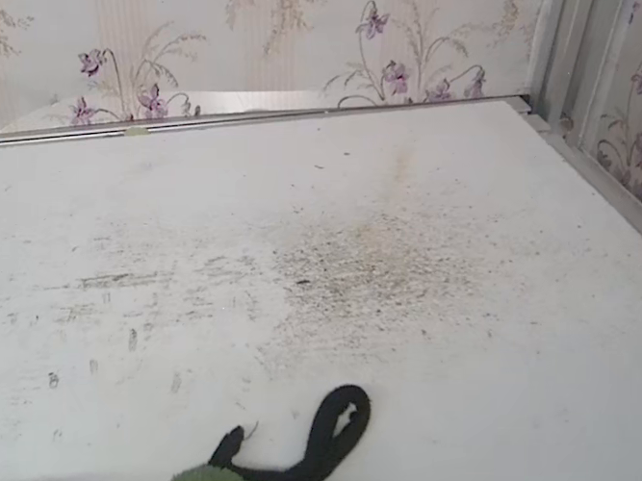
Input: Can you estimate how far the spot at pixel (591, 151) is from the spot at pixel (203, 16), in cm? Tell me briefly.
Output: Roughly 30.7 centimetres in a straight line.
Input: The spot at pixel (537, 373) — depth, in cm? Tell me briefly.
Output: Approximately 30.1 centimetres.
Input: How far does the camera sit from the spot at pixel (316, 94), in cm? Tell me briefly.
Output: Roughly 52.1 centimetres.
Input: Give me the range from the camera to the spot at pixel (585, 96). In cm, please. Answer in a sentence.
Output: It's roughly 53.4 centimetres from the lens.
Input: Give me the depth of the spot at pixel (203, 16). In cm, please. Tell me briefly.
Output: Maybe 47.2 centimetres.
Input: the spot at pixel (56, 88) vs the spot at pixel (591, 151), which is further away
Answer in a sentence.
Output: The spot at pixel (591, 151) lies farther out.
